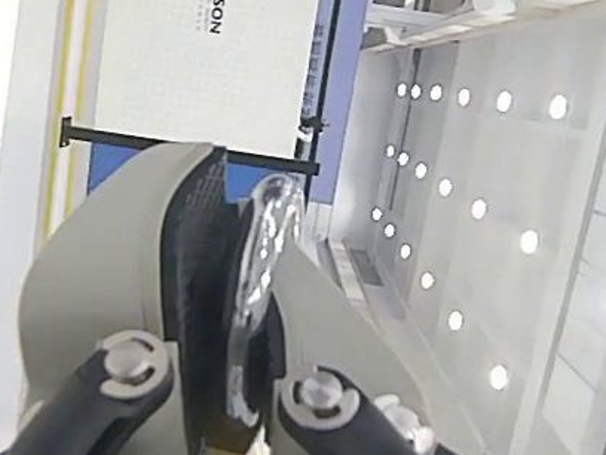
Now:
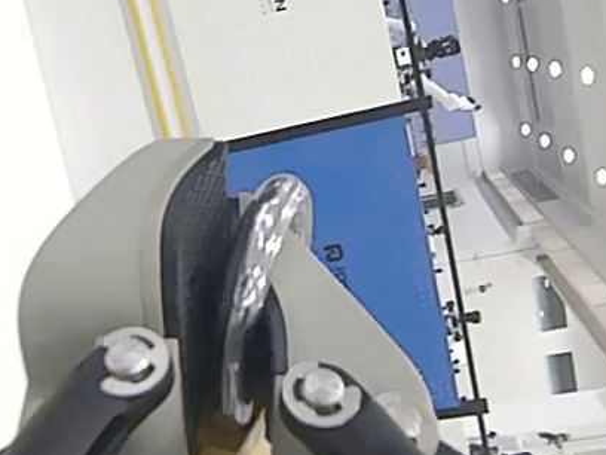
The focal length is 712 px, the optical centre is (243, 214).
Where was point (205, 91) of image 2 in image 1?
[113, 79]
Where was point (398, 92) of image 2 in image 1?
[294, 149]
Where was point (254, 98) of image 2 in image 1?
[157, 103]
